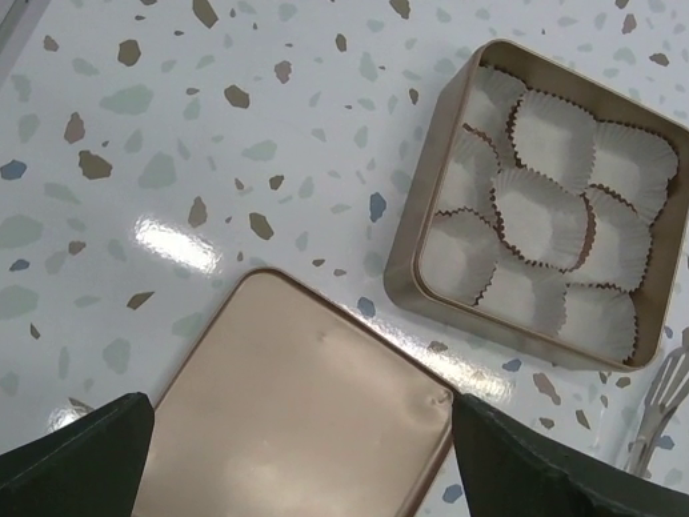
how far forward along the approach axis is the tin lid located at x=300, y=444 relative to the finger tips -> 8.7 centimetres
